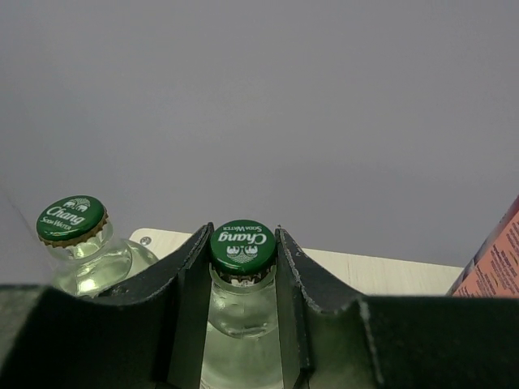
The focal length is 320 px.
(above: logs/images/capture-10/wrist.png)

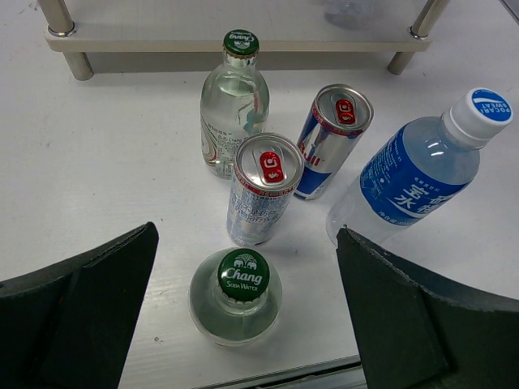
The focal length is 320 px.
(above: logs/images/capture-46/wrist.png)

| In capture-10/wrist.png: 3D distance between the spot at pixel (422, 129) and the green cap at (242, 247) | 30.9 cm |
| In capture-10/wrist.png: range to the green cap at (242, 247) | 12.0 cm |
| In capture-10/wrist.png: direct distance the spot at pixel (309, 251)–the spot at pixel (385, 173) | 14.2 cm |
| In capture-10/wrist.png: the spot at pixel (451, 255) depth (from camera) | 46.0 cm |
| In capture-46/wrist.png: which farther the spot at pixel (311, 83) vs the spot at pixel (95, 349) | the spot at pixel (311, 83) |
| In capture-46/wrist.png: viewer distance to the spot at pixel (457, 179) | 21.1 cm |
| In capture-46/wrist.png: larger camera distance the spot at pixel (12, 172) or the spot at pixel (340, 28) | the spot at pixel (340, 28) |
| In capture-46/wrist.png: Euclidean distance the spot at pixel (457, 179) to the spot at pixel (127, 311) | 21.2 cm |
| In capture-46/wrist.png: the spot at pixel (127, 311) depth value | 11.8 cm |
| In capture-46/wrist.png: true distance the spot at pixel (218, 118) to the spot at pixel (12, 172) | 24.5 cm |
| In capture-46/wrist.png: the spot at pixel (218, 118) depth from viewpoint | 27.8 cm |
